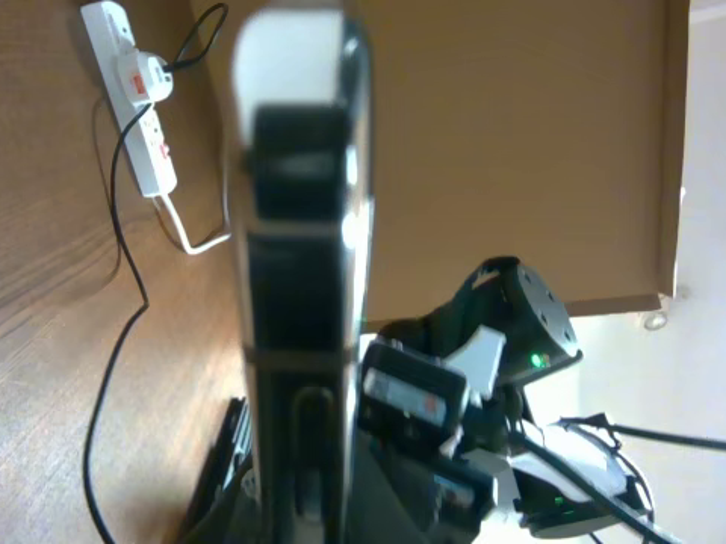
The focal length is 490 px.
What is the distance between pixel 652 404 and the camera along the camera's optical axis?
307.3 cm

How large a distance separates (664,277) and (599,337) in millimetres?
2160

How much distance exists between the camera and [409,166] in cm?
91.2

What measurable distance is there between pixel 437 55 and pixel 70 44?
0.582 meters

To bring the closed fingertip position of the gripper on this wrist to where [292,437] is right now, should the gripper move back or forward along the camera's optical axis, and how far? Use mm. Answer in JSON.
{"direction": "back", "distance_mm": 39}

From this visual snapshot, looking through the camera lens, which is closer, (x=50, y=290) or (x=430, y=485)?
(x=430, y=485)

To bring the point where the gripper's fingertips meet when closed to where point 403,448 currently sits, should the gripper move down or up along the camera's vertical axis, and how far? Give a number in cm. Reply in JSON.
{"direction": "down", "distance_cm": 4.9}

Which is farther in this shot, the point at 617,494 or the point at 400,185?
the point at 400,185

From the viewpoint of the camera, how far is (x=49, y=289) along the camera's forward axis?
0.367 meters

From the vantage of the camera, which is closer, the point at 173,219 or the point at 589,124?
the point at 173,219

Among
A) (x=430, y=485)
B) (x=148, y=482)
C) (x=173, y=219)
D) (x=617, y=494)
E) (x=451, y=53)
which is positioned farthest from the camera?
(x=451, y=53)

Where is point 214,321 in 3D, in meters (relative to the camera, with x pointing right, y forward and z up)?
(-0.221, 0.711, -0.073)

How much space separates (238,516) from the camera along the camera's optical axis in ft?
0.194

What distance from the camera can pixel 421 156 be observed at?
903 millimetres

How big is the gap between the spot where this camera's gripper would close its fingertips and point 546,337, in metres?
0.192

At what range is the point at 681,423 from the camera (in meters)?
3.105

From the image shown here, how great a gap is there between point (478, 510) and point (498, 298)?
0.107 m

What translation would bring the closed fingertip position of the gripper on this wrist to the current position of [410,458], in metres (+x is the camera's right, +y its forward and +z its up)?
(0.031, 0.137, -0.053)

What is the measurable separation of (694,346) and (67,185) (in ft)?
10.971

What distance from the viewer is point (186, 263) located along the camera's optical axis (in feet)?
2.126

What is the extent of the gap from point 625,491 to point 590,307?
0.617 m

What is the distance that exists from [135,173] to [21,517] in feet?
1.192

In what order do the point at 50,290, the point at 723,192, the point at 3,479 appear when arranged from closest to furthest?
the point at 3,479, the point at 50,290, the point at 723,192

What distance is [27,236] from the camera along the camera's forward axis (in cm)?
35.4

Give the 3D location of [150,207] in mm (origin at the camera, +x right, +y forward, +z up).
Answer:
(-254, 566, 77)

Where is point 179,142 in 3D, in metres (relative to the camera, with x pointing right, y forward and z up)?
(-0.265, 0.686, 0.186)

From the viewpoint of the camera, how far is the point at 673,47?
81.5cm
